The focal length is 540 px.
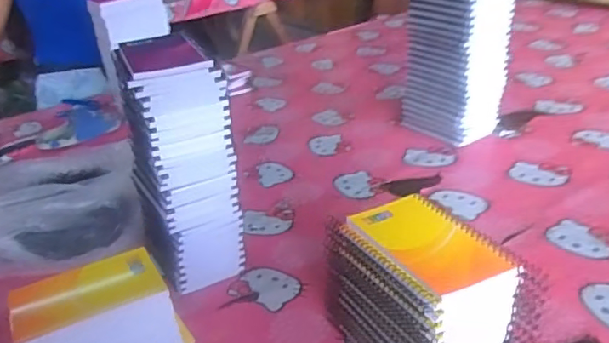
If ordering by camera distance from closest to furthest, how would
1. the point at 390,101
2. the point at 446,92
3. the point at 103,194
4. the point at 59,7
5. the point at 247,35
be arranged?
the point at 103,194
the point at 446,92
the point at 390,101
the point at 59,7
the point at 247,35

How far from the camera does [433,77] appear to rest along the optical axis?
0.99 metres

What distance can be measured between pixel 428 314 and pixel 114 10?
0.92 meters

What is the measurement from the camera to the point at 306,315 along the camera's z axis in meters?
0.62

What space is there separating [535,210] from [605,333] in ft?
0.77

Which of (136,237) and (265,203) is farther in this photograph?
(265,203)

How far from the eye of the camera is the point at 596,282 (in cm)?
67.5

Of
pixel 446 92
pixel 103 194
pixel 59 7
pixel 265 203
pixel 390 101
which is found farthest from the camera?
pixel 59 7

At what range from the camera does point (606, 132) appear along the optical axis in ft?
3.35

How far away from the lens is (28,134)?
117.0 centimetres

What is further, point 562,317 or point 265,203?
point 265,203

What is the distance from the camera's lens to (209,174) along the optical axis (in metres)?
0.61

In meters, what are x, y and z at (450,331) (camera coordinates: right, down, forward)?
(0.116, 0.131, 0.459)

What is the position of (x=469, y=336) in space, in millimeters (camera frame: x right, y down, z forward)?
(138, 141, 482)

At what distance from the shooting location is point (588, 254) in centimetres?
72.1

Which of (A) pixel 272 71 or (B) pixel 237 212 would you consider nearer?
(B) pixel 237 212

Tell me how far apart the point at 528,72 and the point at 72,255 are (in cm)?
105.2

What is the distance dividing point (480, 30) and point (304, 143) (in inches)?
13.53

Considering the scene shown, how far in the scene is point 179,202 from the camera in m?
0.60

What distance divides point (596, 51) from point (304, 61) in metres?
0.68

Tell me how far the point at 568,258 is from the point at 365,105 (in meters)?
0.57

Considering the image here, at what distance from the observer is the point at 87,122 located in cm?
110.7

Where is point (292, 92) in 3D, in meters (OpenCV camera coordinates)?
(-0.034, -0.183, 1.290)
